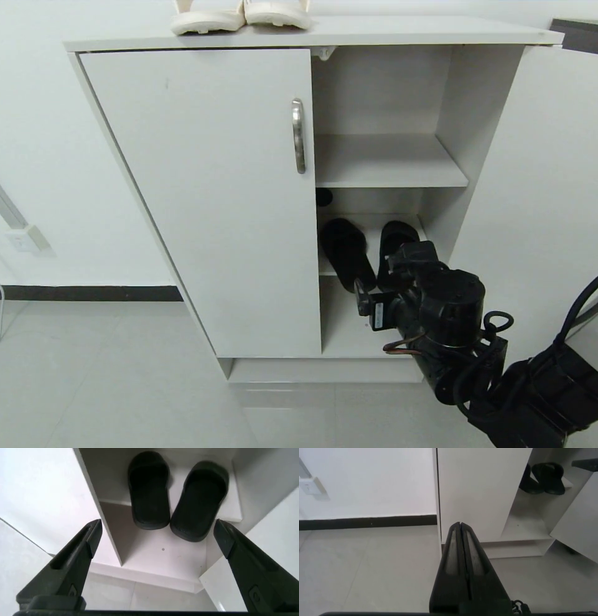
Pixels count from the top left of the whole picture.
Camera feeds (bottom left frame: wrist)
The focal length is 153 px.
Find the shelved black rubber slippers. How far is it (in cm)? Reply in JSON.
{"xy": [149, 492], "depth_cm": 29.6}
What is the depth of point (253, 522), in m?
0.25
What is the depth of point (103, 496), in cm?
32.9
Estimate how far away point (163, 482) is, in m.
0.30
